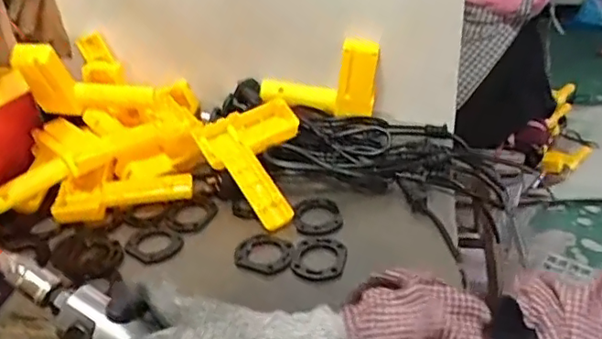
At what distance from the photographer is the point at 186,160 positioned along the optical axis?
67.7 centimetres

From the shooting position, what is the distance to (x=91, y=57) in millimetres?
734

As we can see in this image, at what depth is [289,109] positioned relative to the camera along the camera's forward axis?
0.675 meters

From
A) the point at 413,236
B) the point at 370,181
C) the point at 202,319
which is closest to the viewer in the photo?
the point at 202,319

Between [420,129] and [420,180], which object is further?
[420,129]

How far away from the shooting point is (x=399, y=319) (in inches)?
13.80

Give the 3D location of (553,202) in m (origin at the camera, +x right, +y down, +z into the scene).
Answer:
(0.742, 0.096, 1.713)

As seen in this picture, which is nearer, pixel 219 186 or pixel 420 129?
pixel 219 186

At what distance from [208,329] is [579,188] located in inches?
64.51

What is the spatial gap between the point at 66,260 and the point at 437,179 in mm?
393

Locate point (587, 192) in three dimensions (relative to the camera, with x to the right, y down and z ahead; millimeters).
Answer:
(853, 69, 1729)

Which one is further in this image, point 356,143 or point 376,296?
point 356,143

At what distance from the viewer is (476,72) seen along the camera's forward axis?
3.923ft

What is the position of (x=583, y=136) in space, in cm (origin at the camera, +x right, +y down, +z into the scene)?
(96.6, -11.1, 199.2)

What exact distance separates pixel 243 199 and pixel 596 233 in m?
1.375

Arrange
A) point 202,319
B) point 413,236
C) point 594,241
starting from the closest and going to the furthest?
point 202,319
point 413,236
point 594,241

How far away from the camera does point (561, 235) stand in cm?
164.3

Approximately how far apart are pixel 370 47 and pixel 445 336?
415mm

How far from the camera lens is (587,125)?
200.9 centimetres

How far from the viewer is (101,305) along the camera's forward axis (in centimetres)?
39.6

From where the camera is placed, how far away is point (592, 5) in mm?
2367

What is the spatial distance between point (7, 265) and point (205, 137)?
284 mm

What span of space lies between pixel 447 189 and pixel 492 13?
2.086 feet
